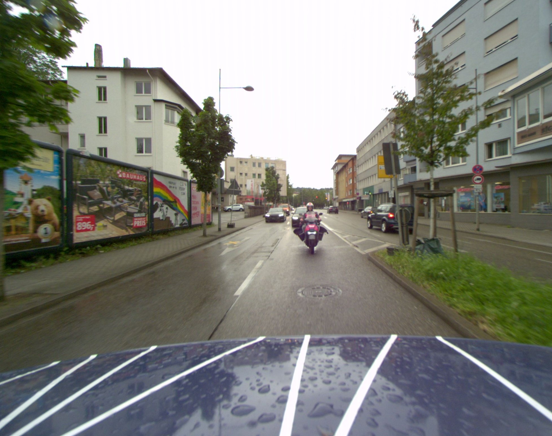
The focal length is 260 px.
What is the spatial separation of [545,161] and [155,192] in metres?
20.9

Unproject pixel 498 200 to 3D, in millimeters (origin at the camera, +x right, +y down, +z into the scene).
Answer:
(16828, -1260, 17224)

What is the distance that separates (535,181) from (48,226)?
2413 centimetres

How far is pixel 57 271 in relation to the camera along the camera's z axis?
7259 mm

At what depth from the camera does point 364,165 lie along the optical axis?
166 feet

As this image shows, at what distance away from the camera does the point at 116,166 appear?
32.0 ft

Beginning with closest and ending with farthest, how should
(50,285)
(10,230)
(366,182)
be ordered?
(50,285)
(10,230)
(366,182)

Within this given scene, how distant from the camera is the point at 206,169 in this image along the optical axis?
13039 mm

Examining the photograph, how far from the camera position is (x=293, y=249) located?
9.94 meters

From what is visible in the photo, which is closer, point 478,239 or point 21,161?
point 21,161

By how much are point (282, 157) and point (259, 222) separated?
184 ft

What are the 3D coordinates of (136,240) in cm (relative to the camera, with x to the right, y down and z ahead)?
(-536, 83, 1091)

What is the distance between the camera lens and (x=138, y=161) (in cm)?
3395

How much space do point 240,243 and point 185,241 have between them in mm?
2467

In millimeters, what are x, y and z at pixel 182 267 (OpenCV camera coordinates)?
(-2657, 1427, 8046)

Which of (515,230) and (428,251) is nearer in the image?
(428,251)

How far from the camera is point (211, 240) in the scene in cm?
1330

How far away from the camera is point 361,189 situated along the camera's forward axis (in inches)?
2086

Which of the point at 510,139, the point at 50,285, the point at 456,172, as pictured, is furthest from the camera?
the point at 456,172

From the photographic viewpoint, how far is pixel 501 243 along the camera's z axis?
10572 millimetres

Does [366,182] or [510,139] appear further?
[366,182]

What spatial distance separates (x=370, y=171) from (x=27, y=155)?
153 feet

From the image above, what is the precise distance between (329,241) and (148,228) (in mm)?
7851
